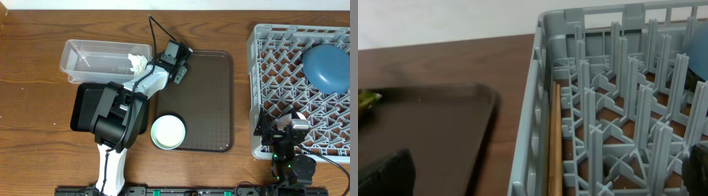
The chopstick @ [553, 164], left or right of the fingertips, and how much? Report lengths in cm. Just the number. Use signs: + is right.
0.8

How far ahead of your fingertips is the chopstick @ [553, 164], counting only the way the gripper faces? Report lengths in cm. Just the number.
13.5

